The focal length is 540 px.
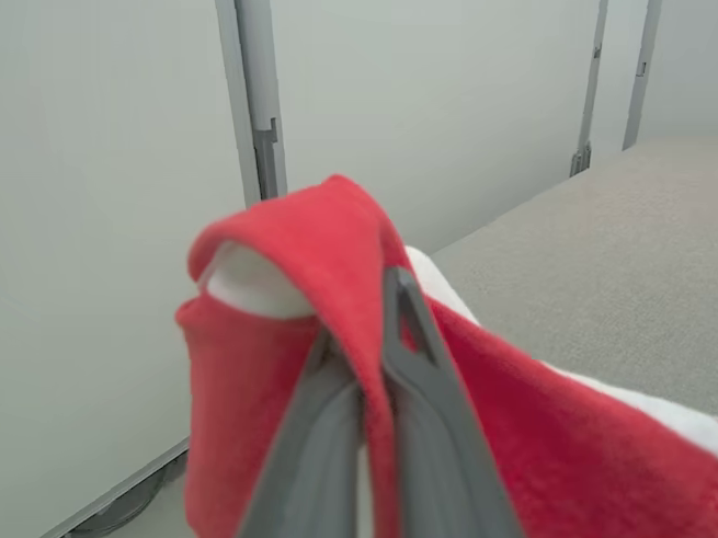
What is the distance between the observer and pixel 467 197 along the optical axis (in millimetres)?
1167

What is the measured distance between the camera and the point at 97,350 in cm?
66.0

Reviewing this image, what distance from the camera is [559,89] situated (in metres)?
1.324

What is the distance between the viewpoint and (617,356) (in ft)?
1.532

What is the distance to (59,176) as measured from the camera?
0.566 meters

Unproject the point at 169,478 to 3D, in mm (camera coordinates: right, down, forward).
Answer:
(-287, 318, 842)

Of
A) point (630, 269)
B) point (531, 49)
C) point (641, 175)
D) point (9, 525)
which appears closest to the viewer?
point (630, 269)

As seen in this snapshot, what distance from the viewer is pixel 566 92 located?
4.452 feet

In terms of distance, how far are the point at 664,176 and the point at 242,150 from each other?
2.205ft

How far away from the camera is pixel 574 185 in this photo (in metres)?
0.895

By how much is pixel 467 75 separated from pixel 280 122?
455 millimetres

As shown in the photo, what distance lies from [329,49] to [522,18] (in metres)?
0.553

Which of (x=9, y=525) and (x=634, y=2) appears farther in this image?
(x=634, y=2)

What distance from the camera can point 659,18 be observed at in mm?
1295

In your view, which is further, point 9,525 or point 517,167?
point 517,167

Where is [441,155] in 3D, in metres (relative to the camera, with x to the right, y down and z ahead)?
(0.164, -0.227, 1.046)

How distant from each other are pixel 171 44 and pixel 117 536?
2.156ft

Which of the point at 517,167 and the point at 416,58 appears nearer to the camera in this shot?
the point at 416,58

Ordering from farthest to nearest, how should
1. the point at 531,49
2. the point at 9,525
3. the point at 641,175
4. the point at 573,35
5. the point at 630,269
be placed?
1. the point at 573,35
2. the point at 531,49
3. the point at 641,175
4. the point at 9,525
5. the point at 630,269

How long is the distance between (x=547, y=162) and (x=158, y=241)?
3.551 ft

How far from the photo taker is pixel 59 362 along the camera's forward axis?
63.2 cm

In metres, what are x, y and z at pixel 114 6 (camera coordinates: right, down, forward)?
(-0.251, -0.271, 0.548)

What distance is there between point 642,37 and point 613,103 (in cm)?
19.4
